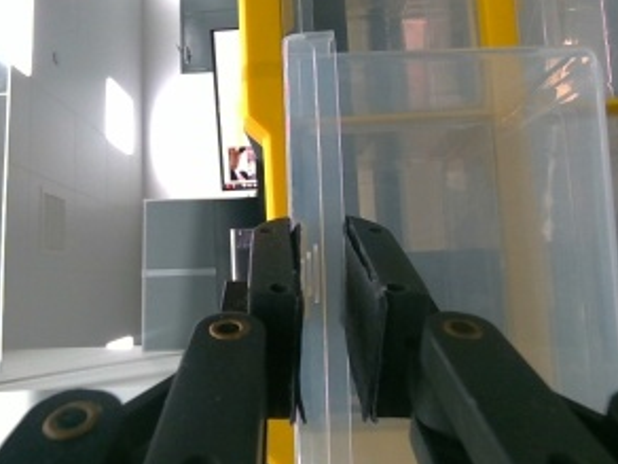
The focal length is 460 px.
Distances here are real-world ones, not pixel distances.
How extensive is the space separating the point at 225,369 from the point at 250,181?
1729 mm

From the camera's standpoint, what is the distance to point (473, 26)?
0.654 ft

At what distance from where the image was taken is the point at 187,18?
153.47 inches

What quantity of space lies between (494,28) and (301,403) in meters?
0.175

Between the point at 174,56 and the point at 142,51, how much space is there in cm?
29.3

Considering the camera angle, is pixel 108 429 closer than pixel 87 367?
Yes

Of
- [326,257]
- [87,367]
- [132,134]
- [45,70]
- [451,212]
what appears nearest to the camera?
[326,257]

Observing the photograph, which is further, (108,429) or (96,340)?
(96,340)

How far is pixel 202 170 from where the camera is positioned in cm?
391.5

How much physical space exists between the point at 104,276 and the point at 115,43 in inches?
75.96

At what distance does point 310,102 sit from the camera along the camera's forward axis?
0.097m

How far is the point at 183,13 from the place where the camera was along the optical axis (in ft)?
12.789

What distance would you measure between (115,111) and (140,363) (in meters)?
2.492

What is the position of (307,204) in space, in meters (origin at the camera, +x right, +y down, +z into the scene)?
(0.000, -0.006, 0.095)

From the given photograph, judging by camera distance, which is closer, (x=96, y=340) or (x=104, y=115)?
(x=96, y=340)

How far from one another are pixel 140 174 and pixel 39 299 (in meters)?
1.580

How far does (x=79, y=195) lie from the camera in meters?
3.050

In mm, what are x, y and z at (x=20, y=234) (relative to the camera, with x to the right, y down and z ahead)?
(-1668, 12, 2492)

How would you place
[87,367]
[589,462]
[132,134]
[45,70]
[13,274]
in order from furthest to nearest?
[132,134] → [45,70] → [13,274] → [87,367] → [589,462]

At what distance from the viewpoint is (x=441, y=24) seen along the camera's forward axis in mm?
200

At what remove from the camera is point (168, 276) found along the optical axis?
205.0 cm

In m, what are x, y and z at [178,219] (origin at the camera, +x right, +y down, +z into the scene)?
(-0.594, -0.058, 2.037)

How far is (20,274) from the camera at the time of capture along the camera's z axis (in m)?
2.467
